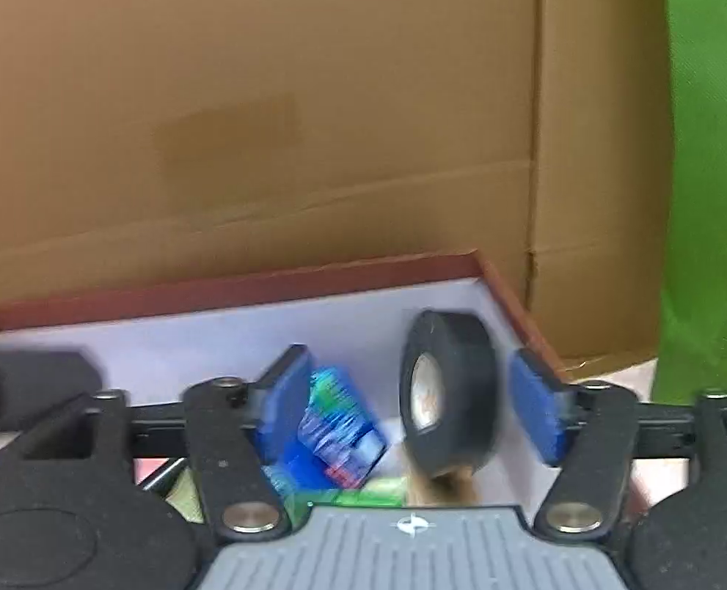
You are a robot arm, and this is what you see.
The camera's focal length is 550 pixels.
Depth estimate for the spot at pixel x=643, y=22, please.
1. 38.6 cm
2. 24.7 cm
2
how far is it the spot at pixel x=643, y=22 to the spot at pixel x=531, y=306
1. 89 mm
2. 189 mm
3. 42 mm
2
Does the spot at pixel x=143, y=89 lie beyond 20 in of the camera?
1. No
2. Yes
1
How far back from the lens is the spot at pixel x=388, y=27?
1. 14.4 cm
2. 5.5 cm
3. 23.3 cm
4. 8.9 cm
3
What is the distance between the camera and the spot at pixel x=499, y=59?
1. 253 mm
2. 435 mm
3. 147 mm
1
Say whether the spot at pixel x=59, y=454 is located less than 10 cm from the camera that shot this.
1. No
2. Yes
2
